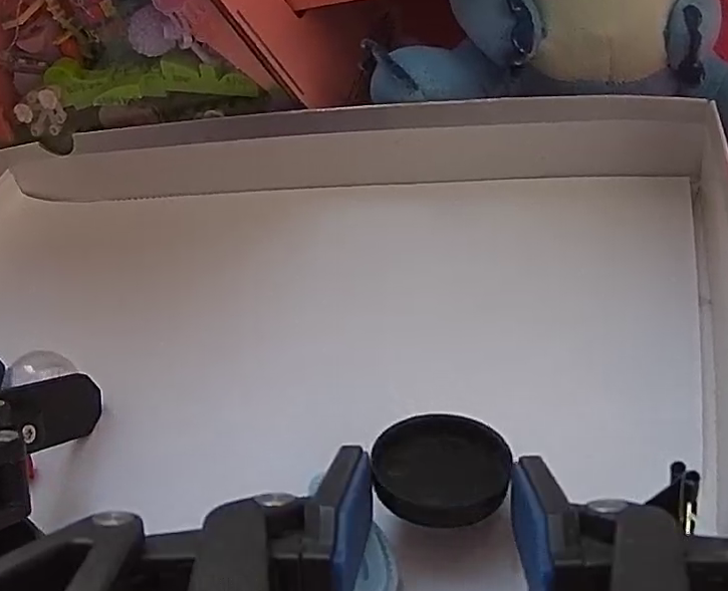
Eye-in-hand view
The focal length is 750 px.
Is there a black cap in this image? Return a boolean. true
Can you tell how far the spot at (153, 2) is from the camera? 0.256 m
